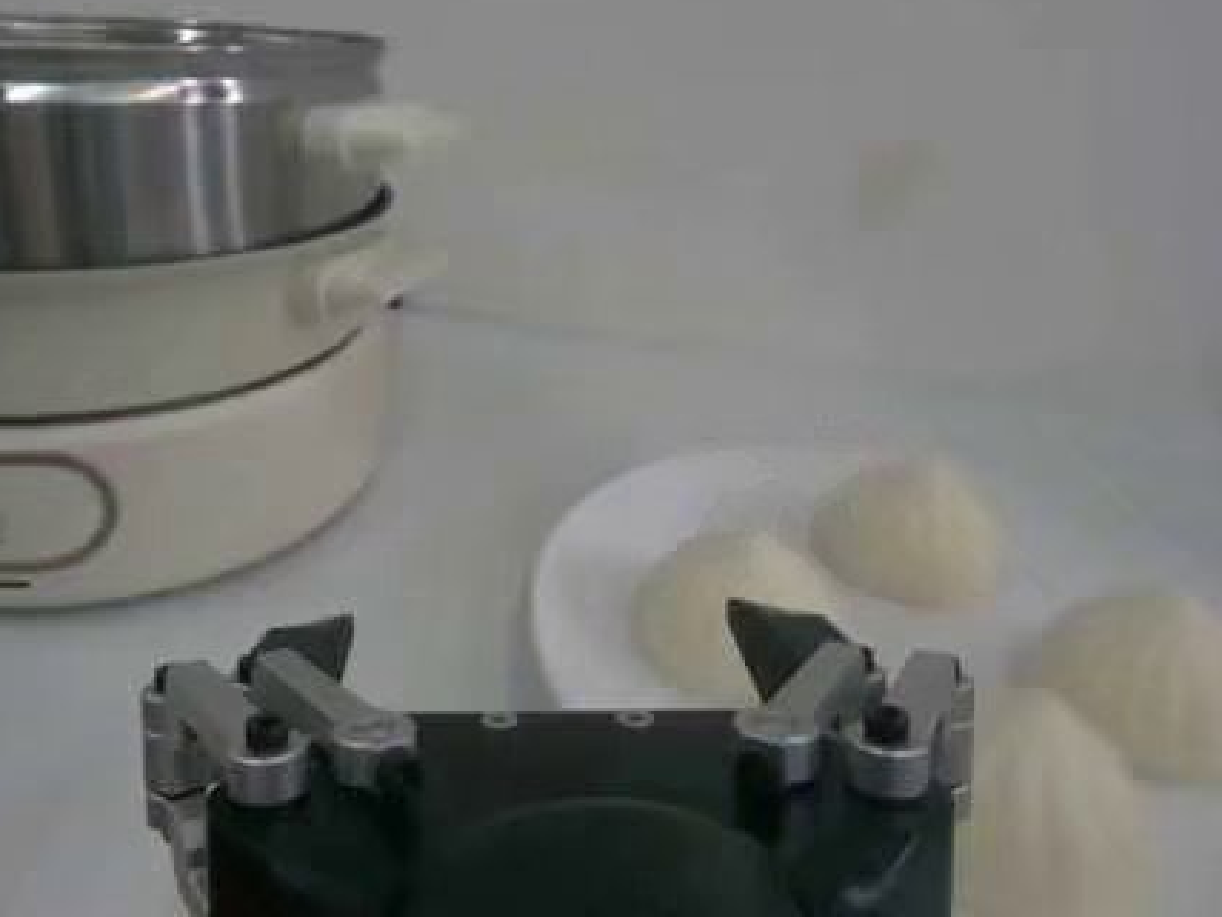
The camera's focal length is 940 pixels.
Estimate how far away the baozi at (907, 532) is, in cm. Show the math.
True size ≈ 8.6 cm
Edges: (809, 532), (1000, 532)
Size in the image = 1000 − 809 = 191 px
Depth = focal length × true size / size in the image = 940 × 8.6 / 191 = 42.3 cm
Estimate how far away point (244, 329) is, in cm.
37.3
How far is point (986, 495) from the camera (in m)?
0.528
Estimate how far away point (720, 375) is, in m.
0.683
